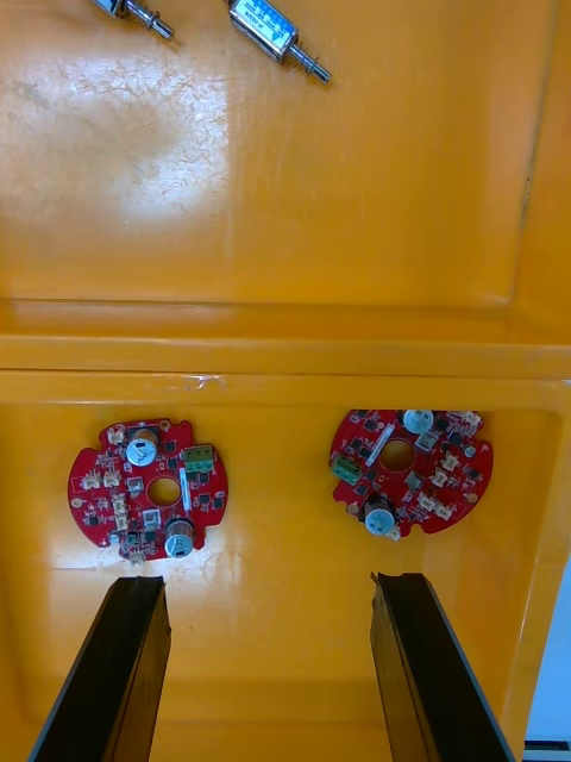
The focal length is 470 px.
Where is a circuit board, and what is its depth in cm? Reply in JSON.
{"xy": [106, 495], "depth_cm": 26.9}
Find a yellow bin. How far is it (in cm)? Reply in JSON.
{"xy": [226, 239], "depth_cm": 24.3}
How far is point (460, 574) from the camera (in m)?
0.299
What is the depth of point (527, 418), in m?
0.231
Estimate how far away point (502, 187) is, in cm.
23.6
